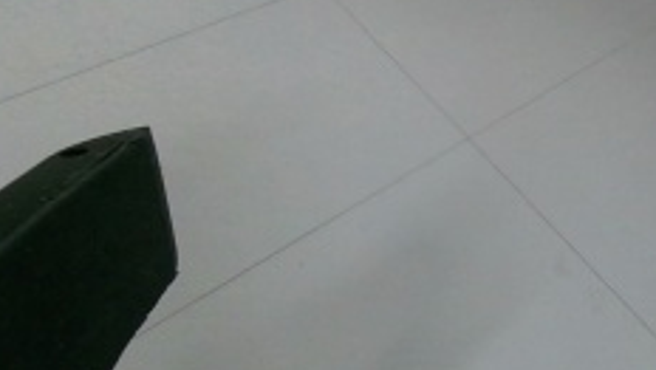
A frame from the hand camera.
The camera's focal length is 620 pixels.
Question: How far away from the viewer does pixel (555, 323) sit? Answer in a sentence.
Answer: Measured from the camera, pixel (555, 323) is 18.3 cm away.

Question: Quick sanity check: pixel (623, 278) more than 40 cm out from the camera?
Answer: No.

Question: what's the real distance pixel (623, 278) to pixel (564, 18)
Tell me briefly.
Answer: Straight-line distance, pixel (623, 278) to pixel (564, 18): 12.6 cm.

